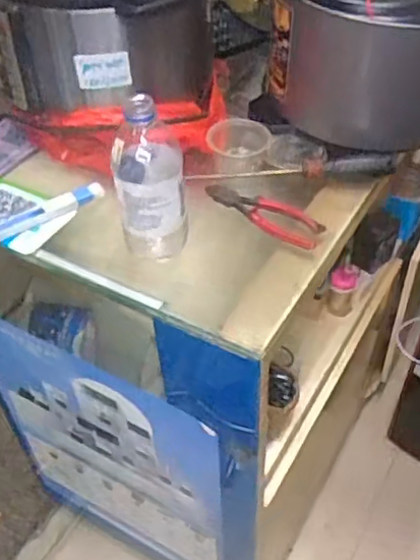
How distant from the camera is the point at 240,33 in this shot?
1.13 metres

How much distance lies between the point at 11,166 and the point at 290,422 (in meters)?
0.55

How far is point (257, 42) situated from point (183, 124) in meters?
0.38

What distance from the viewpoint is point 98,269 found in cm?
83.8

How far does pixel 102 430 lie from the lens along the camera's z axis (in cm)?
98.0

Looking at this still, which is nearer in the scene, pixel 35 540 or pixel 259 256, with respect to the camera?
pixel 259 256

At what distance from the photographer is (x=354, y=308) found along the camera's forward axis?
115.3cm

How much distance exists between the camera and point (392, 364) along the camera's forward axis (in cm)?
161.2

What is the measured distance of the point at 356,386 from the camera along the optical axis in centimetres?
159.3

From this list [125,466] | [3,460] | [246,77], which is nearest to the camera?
[125,466]

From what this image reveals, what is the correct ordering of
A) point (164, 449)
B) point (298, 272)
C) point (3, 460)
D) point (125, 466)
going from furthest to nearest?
point (3, 460) > point (125, 466) > point (164, 449) > point (298, 272)

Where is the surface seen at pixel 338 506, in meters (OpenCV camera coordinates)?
(0.299, 0.527, 1.478)

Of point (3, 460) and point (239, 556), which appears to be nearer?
point (239, 556)

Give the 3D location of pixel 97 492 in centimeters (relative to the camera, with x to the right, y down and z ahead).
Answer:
(-21.1, 39.8, 121.5)

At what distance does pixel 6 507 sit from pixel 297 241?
1.23m

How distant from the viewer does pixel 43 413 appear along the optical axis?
3.538 ft

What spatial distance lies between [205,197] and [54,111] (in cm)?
22.0

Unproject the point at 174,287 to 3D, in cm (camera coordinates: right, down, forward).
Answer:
(-4.6, 1.0, 84.3)

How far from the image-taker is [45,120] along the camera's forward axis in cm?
84.3

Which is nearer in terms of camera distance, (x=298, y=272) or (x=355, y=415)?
(x=298, y=272)

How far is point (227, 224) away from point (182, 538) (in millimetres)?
597

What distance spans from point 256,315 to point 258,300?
21 mm

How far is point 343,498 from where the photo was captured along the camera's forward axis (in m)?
1.49
